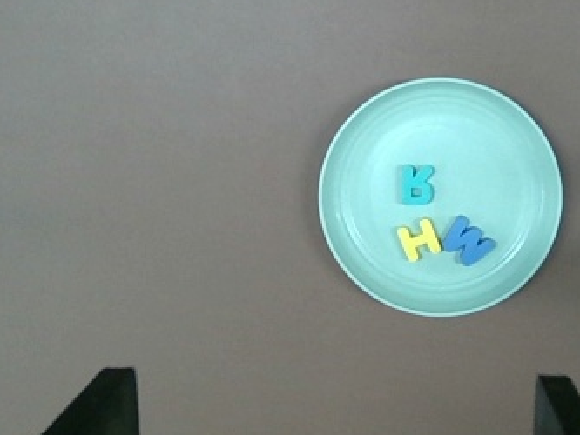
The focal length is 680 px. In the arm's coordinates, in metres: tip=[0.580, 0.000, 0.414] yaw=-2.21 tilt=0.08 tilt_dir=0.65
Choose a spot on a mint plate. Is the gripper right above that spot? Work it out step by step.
Mint plate: at (359, 234)
Where the gripper would land: (404, 194)
Gap right in the picture ≈ -0.039 m
Gap up in the picture ≈ -0.034 m
Picture right, in the arm's axes = (cos(yaw), sin(yaw)) = (cos(-2.21), sin(-2.21)) = (-0.597, -0.803)
Picture up, in the arm's axes = (-sin(yaw), cos(yaw)) = (0.803, -0.597)
Move = gap right · picture right + gap up · picture up = -0.039 · (-0.597, -0.803) + (-0.034) · (0.803, -0.597) = (-0.004, 0.052) m
Goal = tip + move = (0.580, 0.000) + (-0.004, 0.052) = (0.576, 0.052) m
Length of the move = √((-0.004)² + 0.052²) = 0.052 m
Lined up (within 0.02 m)? 0.052 ≥ 0.02, so no
